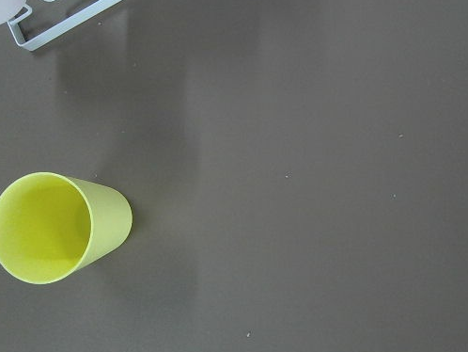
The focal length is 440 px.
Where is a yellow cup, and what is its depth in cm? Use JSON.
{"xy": [56, 227], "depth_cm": 36.0}
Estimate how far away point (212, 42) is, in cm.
39.0
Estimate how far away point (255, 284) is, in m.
0.367
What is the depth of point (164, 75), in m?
0.392
